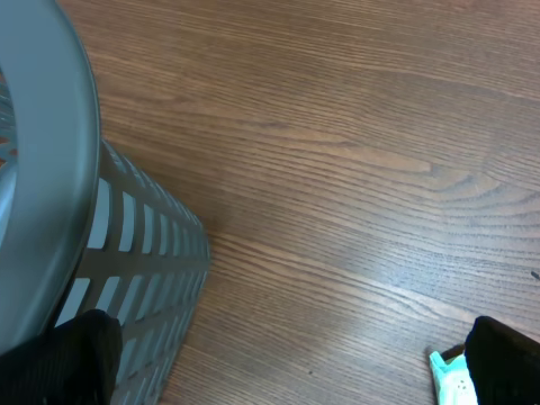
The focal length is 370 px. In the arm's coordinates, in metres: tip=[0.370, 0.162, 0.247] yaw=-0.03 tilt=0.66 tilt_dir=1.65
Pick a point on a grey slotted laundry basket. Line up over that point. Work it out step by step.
Grey slotted laundry basket: pixel (50, 213)
Spot straight below the gripper: (313, 293)
Offset right in the picture ≈ -0.054 m
Offset up in the picture ≈ 0.028 m
Picture right, in the arm's axes = (cos(yaw), sin(yaw)) = (cos(-0.03), sin(-0.03)) = (1.000, -0.030)
Picture up, in the arm's axes = (-sin(yaw), cos(yaw)) = (0.030, 1.000)
Move = offset right · picture right + offset up · picture up = -0.054 · (1.000, -0.030) + 0.028 · (0.030, 1.000) = (-0.053, 0.030) m
New position = tip + move = (0.370, 0.162) + (-0.053, 0.030) = (0.317, 0.192) m
Length of the move = √((-0.053)² + 0.030²) = 0.061 m
Lined up before the move (within 0.02 m)? 0.061 ≥ 0.02, so no
